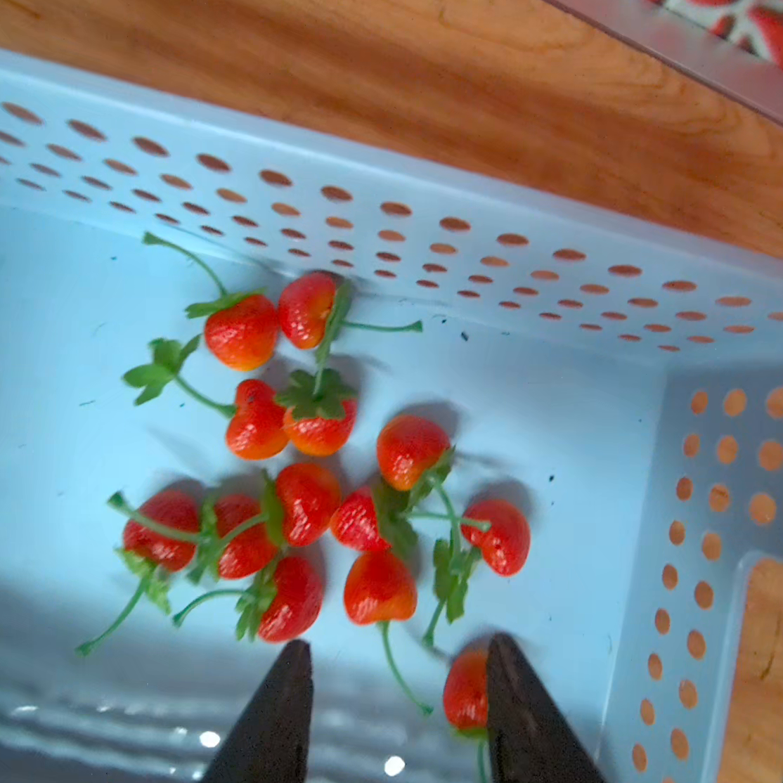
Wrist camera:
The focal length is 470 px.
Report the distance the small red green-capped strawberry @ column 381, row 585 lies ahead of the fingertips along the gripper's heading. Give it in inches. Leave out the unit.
2.0

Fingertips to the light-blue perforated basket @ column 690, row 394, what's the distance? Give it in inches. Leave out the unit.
5.6

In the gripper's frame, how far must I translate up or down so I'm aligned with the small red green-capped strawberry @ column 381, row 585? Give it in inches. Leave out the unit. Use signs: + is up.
-1.3

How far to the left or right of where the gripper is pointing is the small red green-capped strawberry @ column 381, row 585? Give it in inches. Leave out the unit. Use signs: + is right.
-0.3

